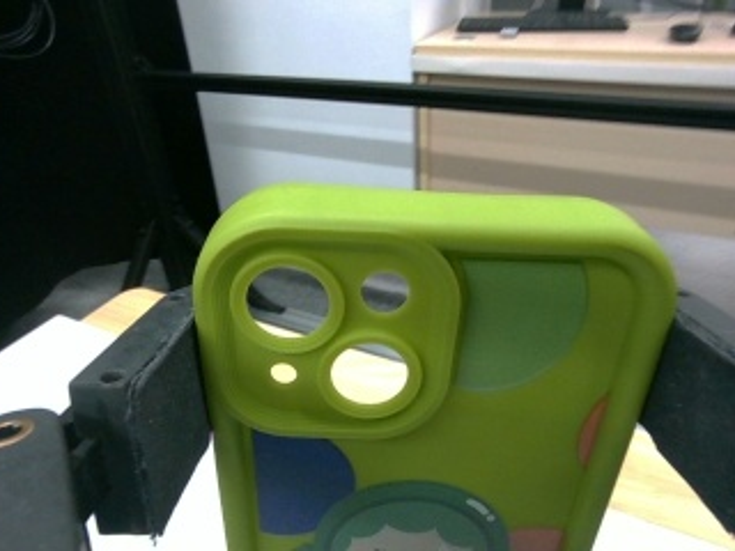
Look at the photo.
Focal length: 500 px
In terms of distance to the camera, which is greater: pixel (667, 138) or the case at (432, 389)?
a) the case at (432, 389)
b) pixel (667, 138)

b

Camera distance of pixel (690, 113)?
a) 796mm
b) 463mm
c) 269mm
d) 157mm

a

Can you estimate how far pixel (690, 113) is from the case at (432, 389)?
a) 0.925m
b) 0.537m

a

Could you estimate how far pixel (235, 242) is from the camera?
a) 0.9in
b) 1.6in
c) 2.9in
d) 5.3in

c

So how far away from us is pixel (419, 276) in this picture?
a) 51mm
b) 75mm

b

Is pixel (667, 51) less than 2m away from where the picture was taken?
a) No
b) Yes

b

